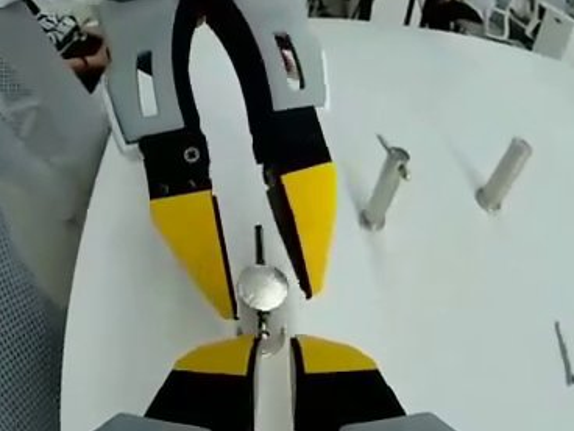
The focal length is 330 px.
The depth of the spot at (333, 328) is 18.1 cm.
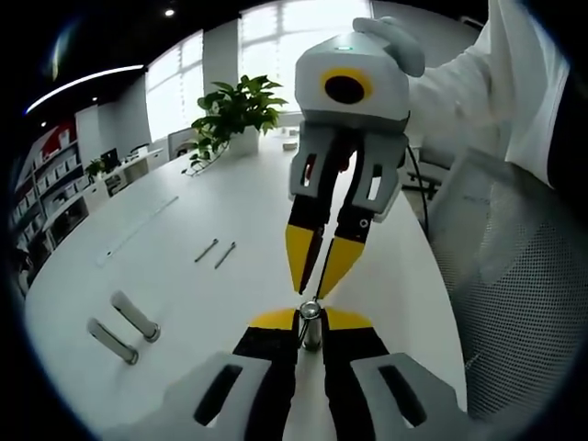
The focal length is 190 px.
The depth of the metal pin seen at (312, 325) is 12.1 cm.
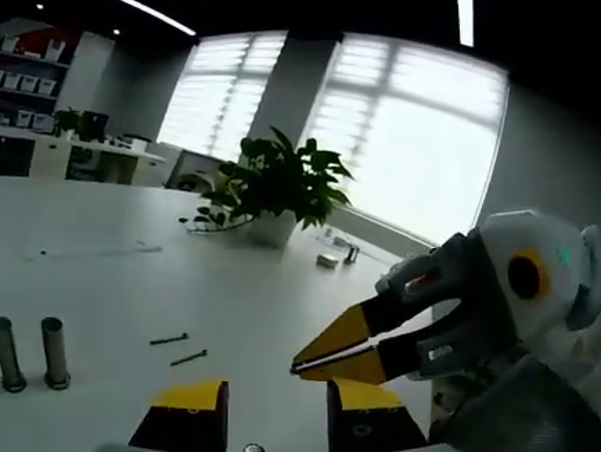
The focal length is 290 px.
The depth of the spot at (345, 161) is 265.0 cm.
